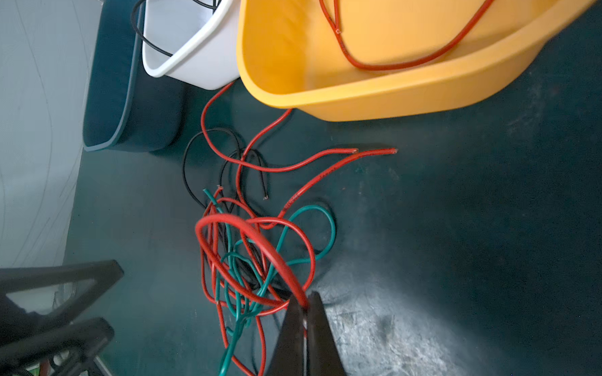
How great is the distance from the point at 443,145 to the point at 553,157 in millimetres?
45

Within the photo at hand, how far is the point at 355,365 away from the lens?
15.0 cm

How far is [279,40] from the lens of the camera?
159mm

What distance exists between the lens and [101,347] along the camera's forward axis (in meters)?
0.136

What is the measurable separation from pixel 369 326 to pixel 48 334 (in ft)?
0.571

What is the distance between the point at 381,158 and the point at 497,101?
6.6 cm

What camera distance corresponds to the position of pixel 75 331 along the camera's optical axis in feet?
0.416

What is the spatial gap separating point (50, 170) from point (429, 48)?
0.787m

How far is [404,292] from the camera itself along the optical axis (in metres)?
0.136

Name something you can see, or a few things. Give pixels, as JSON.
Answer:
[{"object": "red cable", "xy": [237, 221]}]

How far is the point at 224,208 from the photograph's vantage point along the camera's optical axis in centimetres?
23.4

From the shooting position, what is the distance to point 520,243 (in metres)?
0.109

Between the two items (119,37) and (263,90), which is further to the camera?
(119,37)

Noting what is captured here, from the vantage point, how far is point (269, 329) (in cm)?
19.1

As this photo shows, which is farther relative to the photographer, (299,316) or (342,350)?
(342,350)

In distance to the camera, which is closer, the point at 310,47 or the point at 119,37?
the point at 310,47

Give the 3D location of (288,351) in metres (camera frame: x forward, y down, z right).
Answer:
(0.066, 0.043, -0.004)

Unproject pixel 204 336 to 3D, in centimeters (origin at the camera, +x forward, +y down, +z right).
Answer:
(23.7, 13.9, -9.6)
